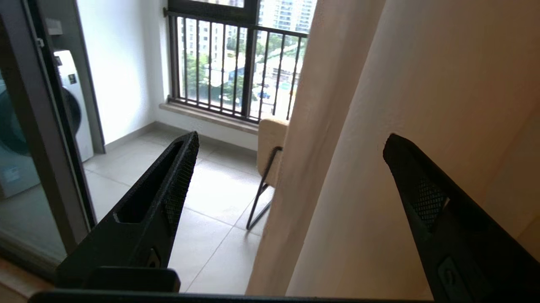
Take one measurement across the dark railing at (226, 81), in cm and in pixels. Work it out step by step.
Physical span ≈ 81.9 cm
Edge pixels: (221, 114), (237, 22)
Span in pixels = √((237 - 221)² + (114 - 22)²) = 93 px
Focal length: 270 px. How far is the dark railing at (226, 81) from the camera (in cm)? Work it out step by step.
Distance = focal length × physical span / span in pixels = 270 × 81.9 / 93 = 237.8 cm
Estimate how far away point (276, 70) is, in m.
2.235
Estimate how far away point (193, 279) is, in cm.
140.6
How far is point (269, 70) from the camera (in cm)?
225.5
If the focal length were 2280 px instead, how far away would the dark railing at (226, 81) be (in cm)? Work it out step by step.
Distance = focal length × physical span / span in pixels = 2280 × 81.9 / 93 = 2007.9 cm
